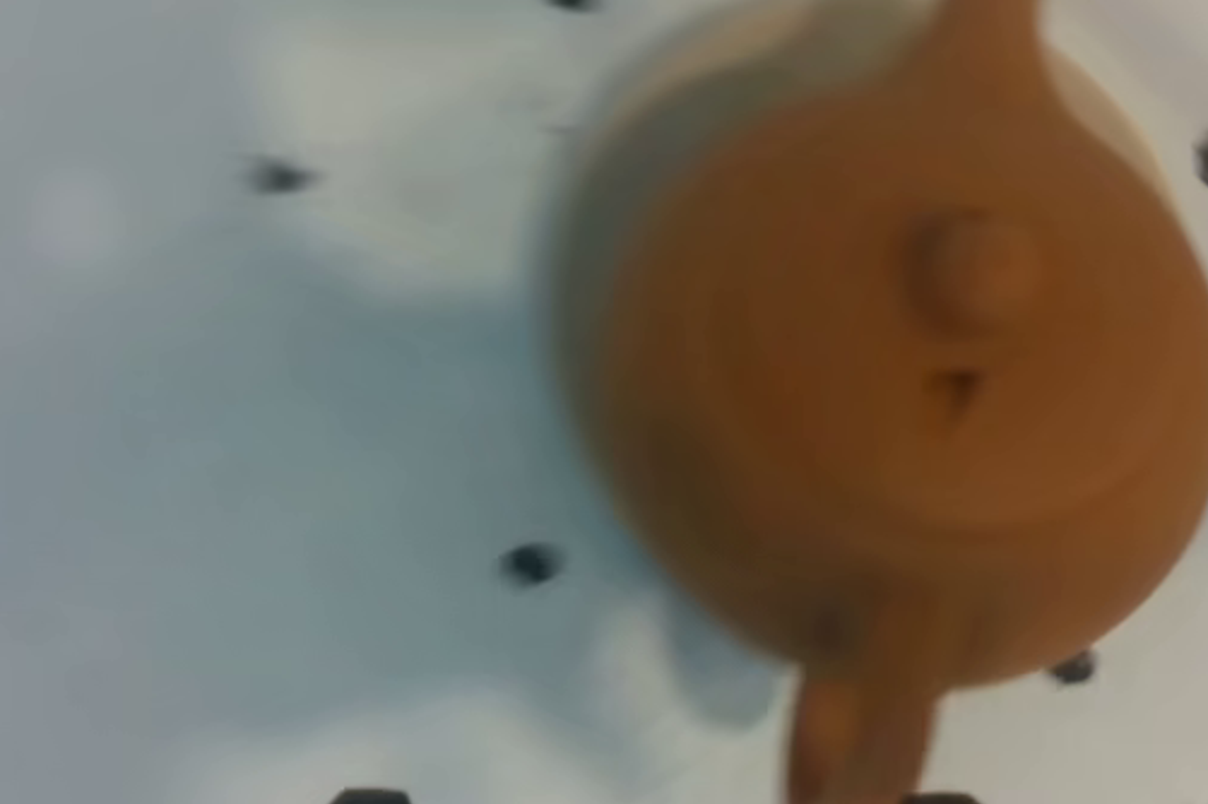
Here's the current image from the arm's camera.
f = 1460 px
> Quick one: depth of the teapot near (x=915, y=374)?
17.2 centimetres
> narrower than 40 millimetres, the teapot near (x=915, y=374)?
no
